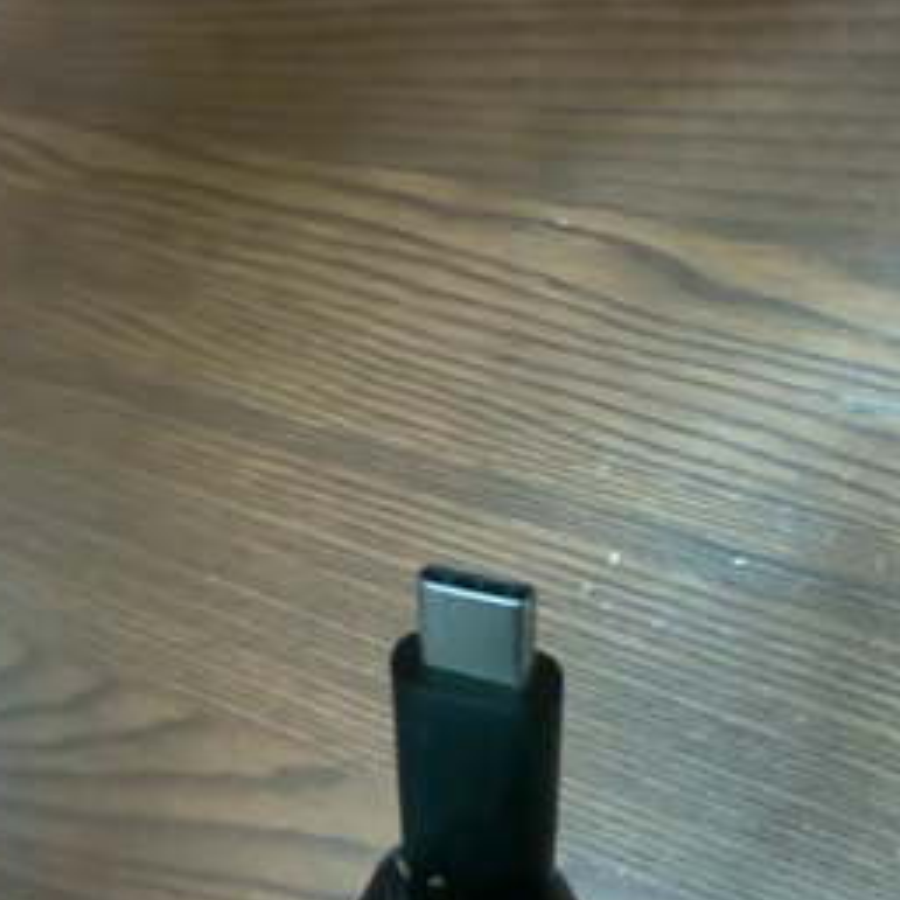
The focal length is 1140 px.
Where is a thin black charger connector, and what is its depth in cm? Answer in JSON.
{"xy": [478, 681], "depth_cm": 8.1}
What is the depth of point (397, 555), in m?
0.313
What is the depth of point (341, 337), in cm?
31.8
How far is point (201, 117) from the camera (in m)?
0.332
